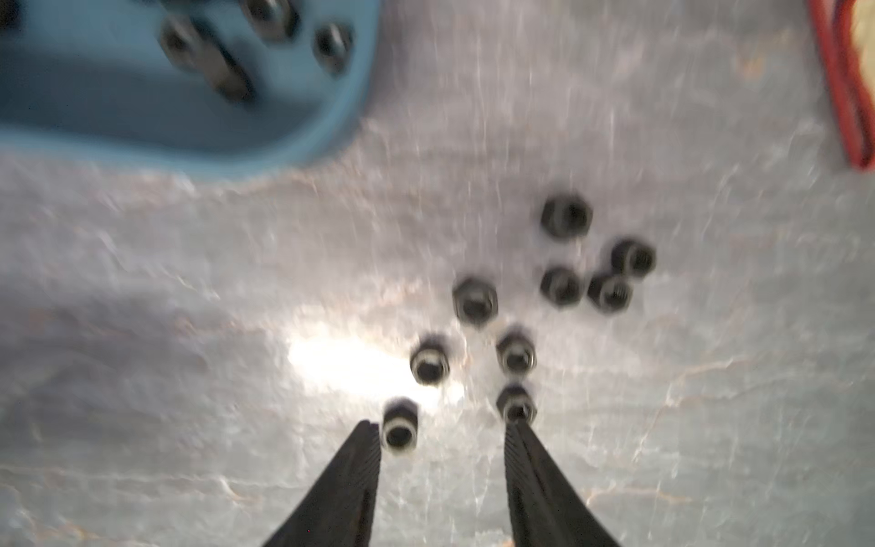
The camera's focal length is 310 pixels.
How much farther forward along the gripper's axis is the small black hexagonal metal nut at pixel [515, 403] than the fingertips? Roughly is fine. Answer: About 0.07 m
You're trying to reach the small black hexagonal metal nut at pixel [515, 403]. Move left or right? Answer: Right
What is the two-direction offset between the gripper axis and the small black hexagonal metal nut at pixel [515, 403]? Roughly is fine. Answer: 0.05 m to the right, 0.06 m down
